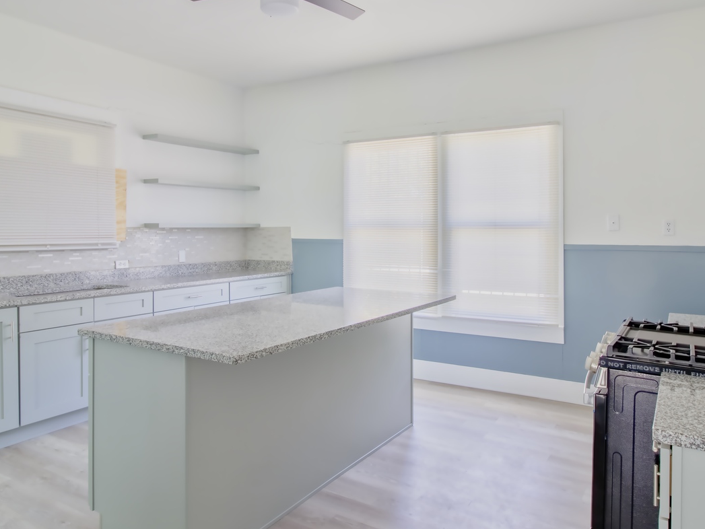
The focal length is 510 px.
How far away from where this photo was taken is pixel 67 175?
384 cm

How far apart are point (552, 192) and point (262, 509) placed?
112 inches

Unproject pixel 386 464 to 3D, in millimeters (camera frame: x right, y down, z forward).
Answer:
(197, 1102, 2858)

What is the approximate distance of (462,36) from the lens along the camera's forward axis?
145 inches

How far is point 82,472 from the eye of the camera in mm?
2887

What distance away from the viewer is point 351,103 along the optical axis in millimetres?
4627

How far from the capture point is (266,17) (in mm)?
3433

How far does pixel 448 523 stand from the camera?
89.9 inches

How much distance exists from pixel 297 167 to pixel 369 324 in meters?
3.00

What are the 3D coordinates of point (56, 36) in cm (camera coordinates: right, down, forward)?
(-214, -166, 375)

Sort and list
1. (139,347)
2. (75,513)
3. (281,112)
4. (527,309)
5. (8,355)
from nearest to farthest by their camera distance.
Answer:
(139,347), (75,513), (8,355), (527,309), (281,112)

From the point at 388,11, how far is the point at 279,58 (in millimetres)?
1363

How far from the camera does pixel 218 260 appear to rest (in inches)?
205

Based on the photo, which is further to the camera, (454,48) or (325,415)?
(454,48)

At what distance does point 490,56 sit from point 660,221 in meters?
1.78

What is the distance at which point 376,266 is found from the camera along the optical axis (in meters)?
4.56

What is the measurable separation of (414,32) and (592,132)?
1.48 metres

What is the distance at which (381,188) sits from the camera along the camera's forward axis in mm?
4483

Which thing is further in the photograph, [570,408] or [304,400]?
[570,408]

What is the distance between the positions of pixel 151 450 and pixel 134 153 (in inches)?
122

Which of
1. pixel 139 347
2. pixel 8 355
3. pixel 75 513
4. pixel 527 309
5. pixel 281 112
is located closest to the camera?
pixel 139 347

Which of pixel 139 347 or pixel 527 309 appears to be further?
pixel 527 309

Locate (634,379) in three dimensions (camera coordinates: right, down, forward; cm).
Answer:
(87, 35, 153)
